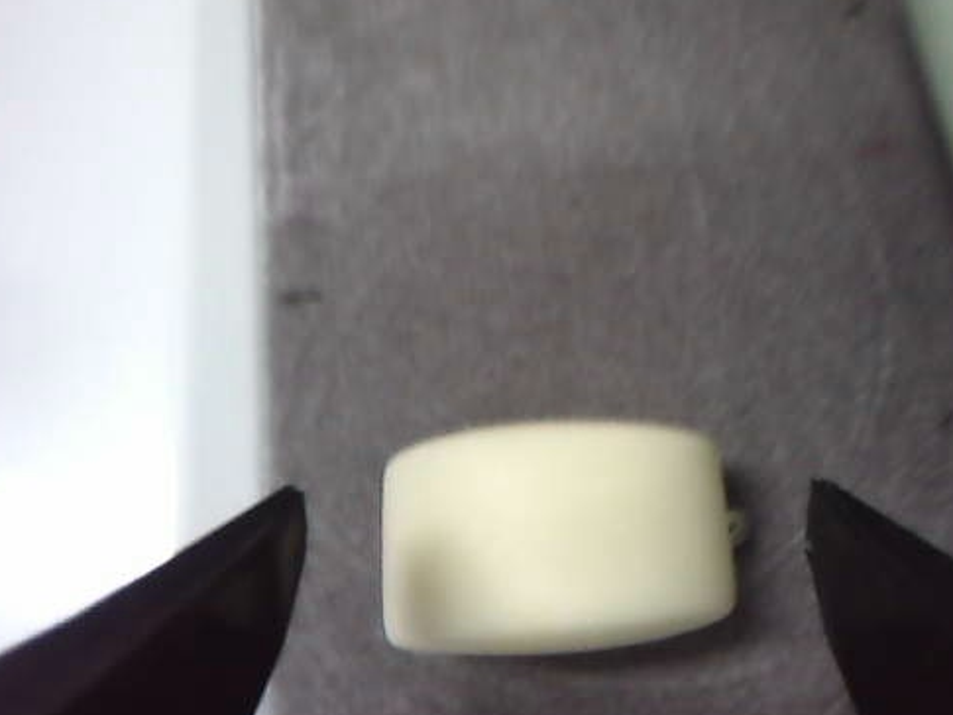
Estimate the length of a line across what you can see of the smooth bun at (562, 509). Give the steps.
Real size ≈ 3.7 cm
Opposite edges: (562, 421), (562, 653)
Apparent size = 653 - 421 = 232 px
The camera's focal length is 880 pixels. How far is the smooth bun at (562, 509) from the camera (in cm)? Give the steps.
Depth = focal length · real size / apparent size = 880 · 3.7 / 232 = 14.0 cm
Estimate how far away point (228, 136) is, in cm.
20.9
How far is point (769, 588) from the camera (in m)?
0.17
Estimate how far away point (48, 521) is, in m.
0.18
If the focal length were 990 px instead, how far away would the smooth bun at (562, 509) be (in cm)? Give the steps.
Depth = focal length · real size / apparent size = 990 · 3.7 / 232 = 15.8 cm
